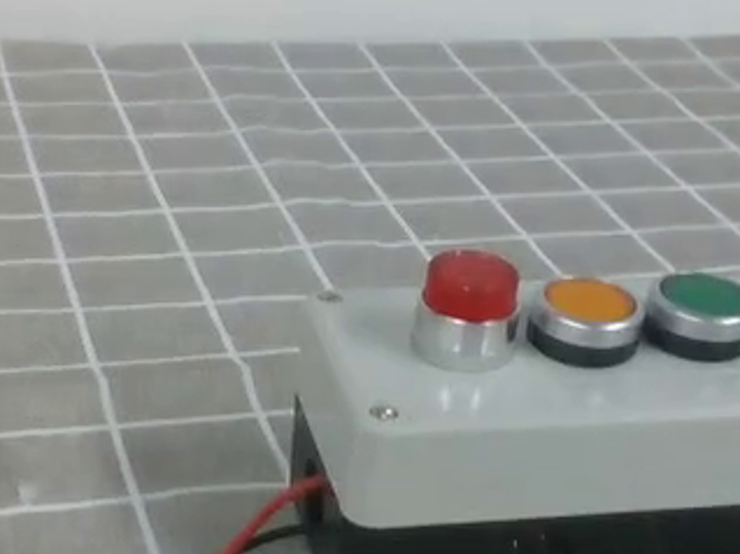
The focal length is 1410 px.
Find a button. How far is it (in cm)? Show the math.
Location: (585, 320)
Edge pixels: (529, 322), (641, 322)
Apparent size = 641 - 529 = 112 px
True size ≈ 2.8 cm
Depth = focal length × true size / apparent size = 1410 × 2.8 / 112 = 35.2 cm
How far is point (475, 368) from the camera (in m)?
0.36
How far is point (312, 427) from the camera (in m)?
0.39
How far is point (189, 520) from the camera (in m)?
0.41
